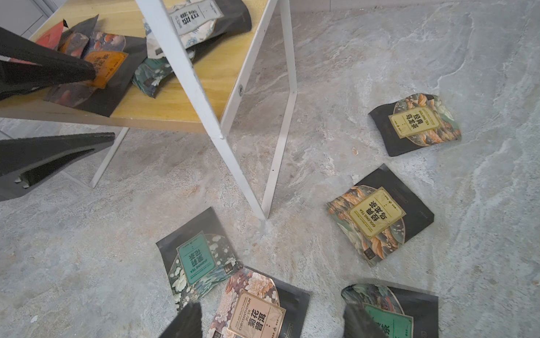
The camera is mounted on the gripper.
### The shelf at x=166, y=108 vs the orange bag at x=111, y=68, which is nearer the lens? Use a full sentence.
Depth-wise, of the shelf at x=166, y=108 and the orange bag at x=111, y=68, the nearer is the shelf.

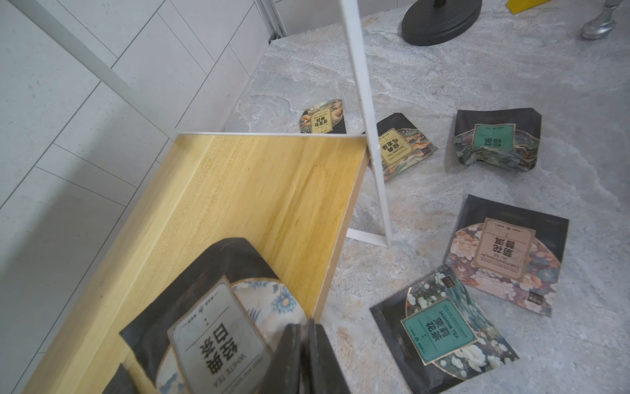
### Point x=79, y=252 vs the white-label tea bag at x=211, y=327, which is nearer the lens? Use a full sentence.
Depth-wise, of point x=79, y=252 and the white-label tea bag at x=211, y=327, the nearer is the white-label tea bag at x=211, y=327.

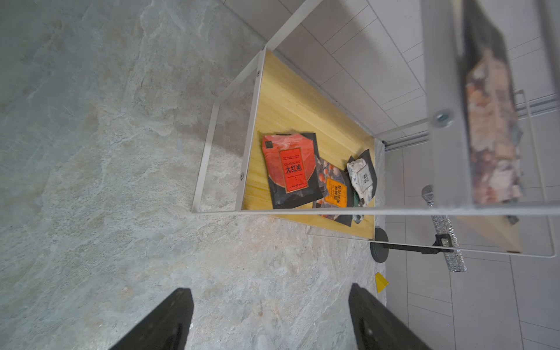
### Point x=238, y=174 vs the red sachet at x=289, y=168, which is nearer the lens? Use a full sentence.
Depth-wise, of point x=238, y=174 and the red sachet at x=289, y=168, the nearer is the red sachet at x=289, y=168.

